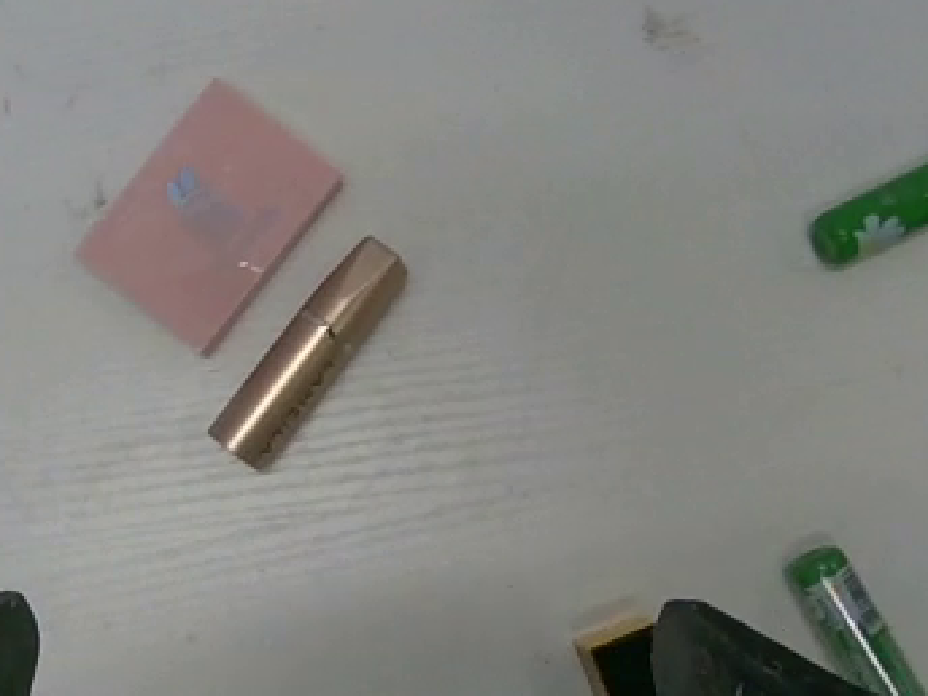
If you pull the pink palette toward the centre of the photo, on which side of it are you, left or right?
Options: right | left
right
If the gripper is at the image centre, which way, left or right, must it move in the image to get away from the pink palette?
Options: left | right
right
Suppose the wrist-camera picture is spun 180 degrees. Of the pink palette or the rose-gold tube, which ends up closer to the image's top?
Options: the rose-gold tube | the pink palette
the rose-gold tube
